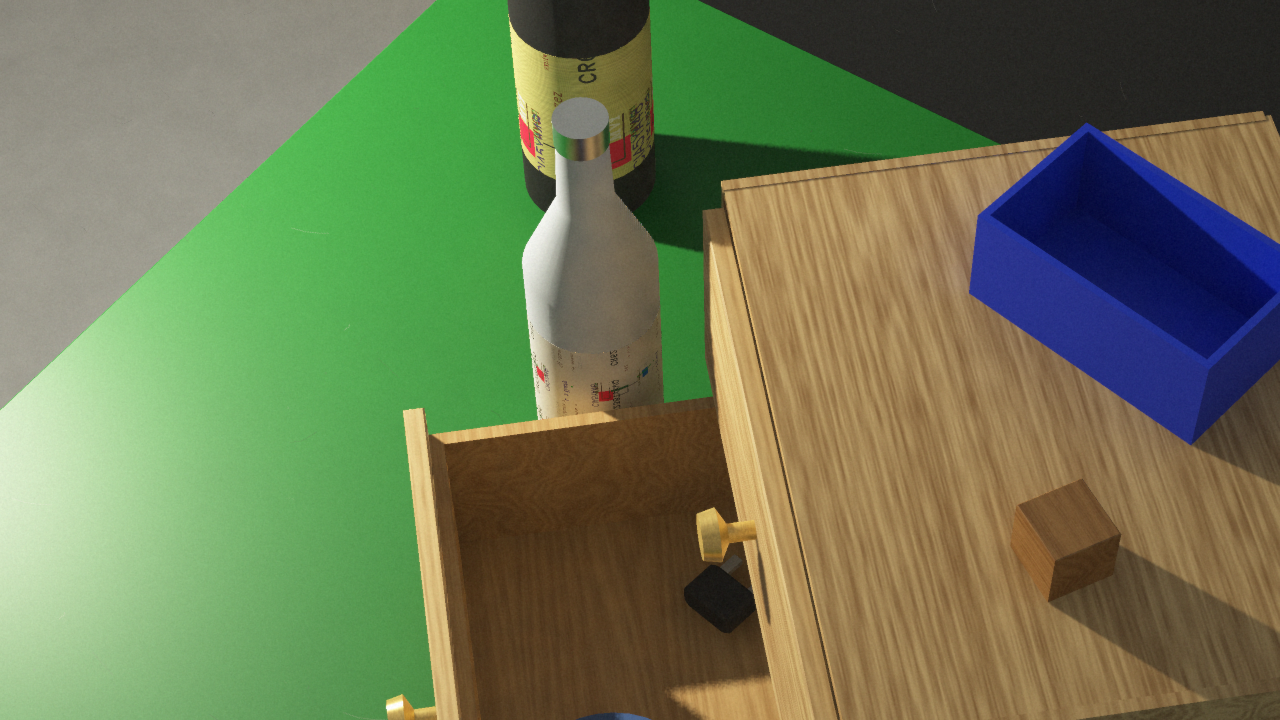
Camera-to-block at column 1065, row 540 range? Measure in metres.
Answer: 1.14 meters
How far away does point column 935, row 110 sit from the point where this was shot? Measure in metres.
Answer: 2.02 meters
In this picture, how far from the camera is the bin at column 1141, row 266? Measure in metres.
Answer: 1.28 meters
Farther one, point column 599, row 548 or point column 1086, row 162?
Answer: Point column 599, row 548
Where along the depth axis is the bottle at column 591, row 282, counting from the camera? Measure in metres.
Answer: 1.39 meters
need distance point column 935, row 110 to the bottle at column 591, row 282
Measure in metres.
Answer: 0.70 meters
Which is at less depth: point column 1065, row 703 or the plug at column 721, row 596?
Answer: Point column 1065, row 703
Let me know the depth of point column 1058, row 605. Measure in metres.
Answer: 1.16 meters
